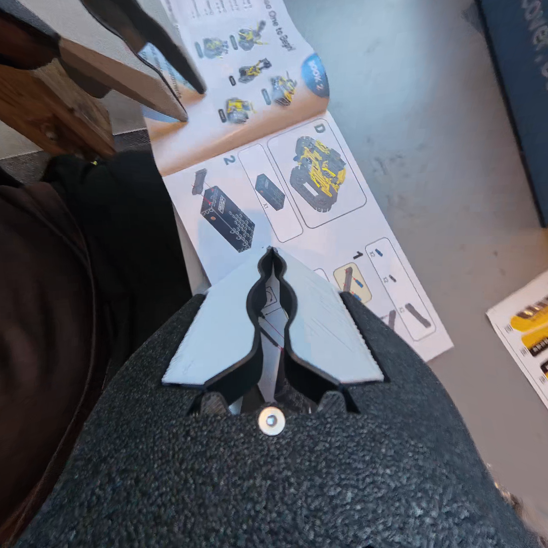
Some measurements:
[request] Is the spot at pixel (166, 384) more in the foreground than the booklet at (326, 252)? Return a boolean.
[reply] true
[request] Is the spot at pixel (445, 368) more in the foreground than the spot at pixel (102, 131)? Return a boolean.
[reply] true
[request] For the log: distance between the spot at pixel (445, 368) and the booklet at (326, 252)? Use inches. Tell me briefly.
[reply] Best guess: 4.3 inches.
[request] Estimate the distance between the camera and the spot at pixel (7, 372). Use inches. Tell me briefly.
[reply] Roughly 6.4 inches.
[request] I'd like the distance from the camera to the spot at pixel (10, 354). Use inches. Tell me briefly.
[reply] That's 6.5 inches.
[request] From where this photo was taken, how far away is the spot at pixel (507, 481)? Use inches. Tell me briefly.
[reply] Depth: 5.8 inches.
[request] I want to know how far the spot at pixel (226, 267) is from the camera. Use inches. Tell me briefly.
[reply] It's about 6.0 inches away.
